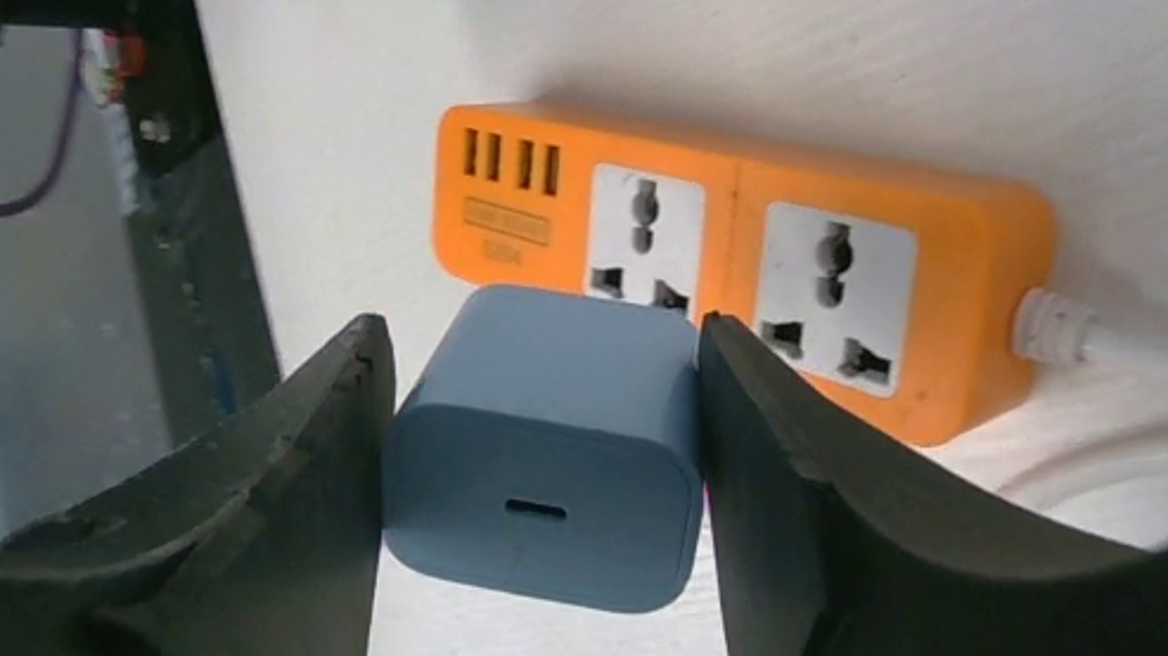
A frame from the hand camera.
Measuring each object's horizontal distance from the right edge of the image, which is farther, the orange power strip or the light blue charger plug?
the light blue charger plug
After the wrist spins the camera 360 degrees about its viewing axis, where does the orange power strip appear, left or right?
right
